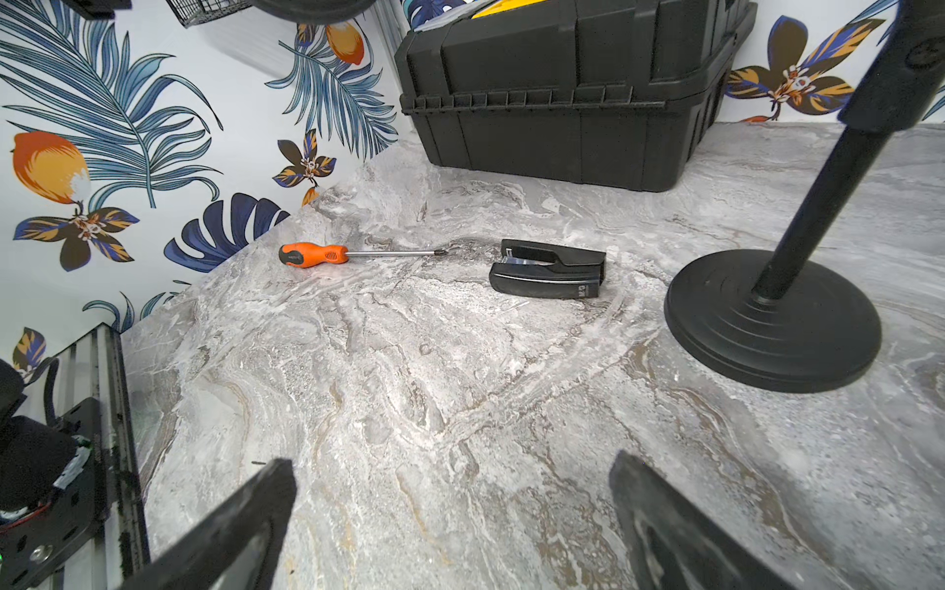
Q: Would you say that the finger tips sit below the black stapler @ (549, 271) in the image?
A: Yes
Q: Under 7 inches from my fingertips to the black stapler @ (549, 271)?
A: No
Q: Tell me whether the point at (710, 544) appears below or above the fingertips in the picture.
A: Below
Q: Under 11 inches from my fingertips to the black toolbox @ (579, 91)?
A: No
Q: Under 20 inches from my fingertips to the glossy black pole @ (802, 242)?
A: Yes
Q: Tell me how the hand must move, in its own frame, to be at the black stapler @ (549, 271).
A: Right by 3.2 inches, down by 1.4 inches, forward by 8.6 inches
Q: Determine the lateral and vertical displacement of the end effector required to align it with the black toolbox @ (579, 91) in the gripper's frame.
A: Right by 4.8 inches, up by 4.2 inches
